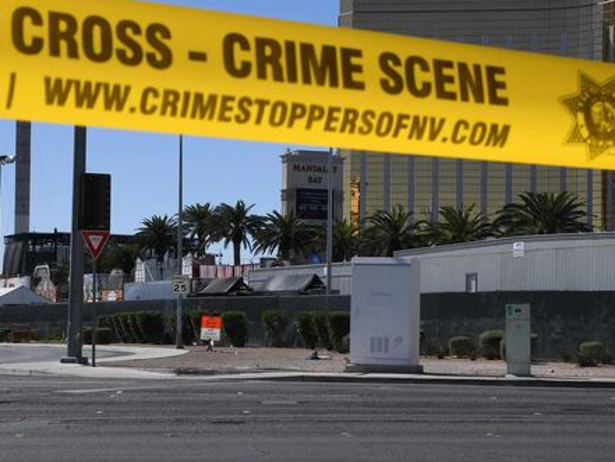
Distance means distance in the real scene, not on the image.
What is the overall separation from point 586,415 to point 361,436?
4327 millimetres

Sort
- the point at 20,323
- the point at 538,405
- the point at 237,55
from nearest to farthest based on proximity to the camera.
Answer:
the point at 237,55
the point at 538,405
the point at 20,323

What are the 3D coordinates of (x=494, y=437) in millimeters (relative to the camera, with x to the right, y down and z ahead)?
(1899, 2098, 13702)

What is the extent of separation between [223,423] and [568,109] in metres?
8.03

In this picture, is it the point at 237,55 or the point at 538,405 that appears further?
the point at 538,405

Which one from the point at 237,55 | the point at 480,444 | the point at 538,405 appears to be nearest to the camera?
the point at 237,55

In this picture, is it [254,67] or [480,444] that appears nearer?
[254,67]

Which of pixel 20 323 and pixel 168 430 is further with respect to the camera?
pixel 20 323

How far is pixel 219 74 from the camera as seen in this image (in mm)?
6509

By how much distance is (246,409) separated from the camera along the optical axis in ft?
54.2

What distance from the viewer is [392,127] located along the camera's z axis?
6.89 meters

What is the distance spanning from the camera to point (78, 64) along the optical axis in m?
6.20

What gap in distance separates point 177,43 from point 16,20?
0.78 metres

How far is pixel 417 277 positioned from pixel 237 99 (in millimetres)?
22595

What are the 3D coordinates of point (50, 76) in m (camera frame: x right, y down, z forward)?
(-1.16, -0.70, 6.14)

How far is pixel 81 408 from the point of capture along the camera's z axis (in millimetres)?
16366

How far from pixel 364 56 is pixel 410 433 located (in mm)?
7794

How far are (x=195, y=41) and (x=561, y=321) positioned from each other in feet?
108

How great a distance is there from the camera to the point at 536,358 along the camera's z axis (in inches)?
1529

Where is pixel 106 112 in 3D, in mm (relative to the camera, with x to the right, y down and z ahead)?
(-931, -550, 6286)

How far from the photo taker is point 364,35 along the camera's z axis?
6869 millimetres

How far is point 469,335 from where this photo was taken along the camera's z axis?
1639 inches

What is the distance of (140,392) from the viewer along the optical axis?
1950cm
